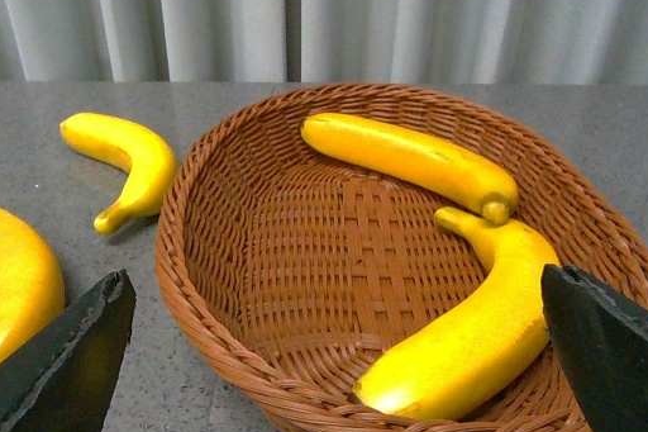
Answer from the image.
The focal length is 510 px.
**Question:** Would tapping the yellow banana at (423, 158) from the right move it closer to the middle of the image?
A) no
B) yes
**Answer:** B

**Question:** Which half of the photo should I crop off to keep the yellow banana, right or left?
A) left
B) right
**Answer:** A

